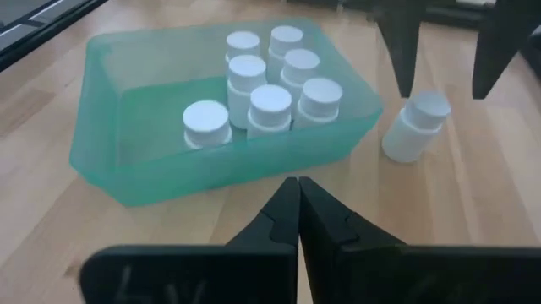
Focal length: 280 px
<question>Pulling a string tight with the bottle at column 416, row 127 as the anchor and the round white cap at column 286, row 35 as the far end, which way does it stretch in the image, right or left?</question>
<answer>left</answer>
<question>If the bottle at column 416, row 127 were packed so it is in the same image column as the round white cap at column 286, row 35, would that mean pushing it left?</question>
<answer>yes</answer>
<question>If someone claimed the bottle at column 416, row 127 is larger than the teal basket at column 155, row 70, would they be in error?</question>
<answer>yes</answer>
